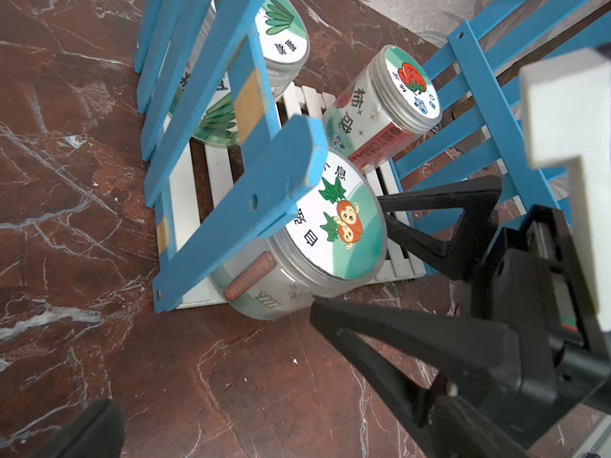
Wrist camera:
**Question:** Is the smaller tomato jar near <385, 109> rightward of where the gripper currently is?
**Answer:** yes

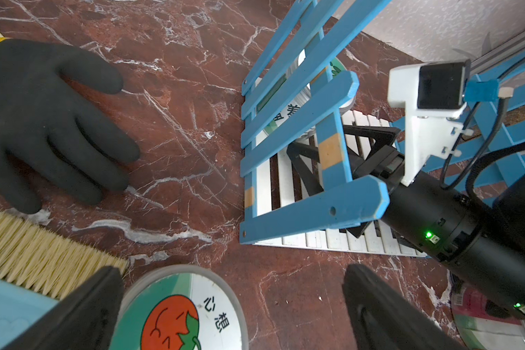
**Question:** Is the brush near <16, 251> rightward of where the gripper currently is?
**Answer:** no

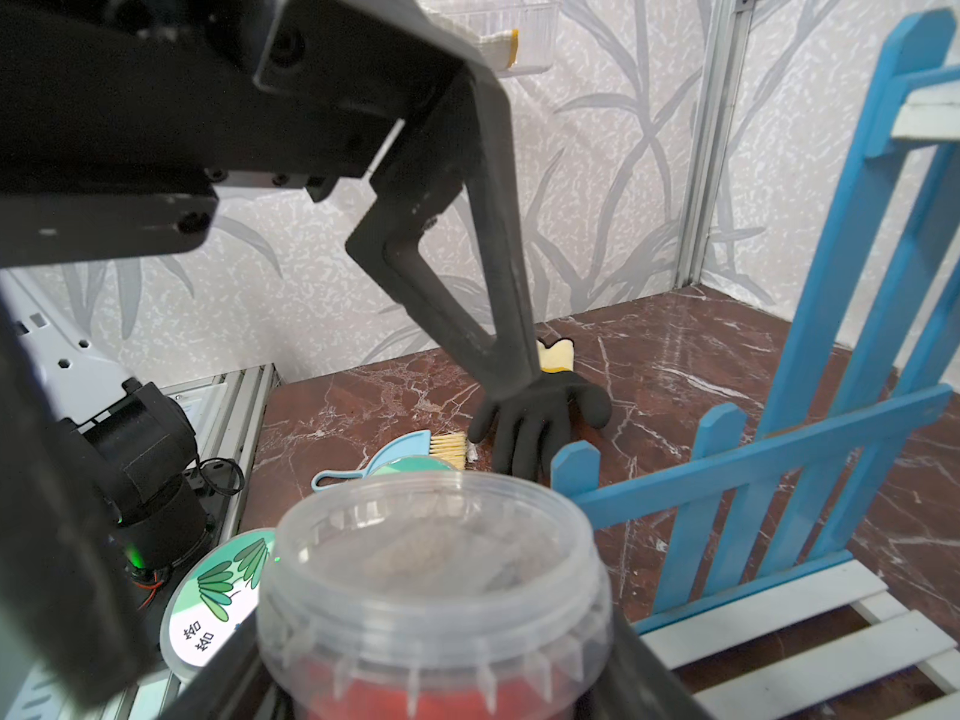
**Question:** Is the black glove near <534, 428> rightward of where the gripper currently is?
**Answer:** yes

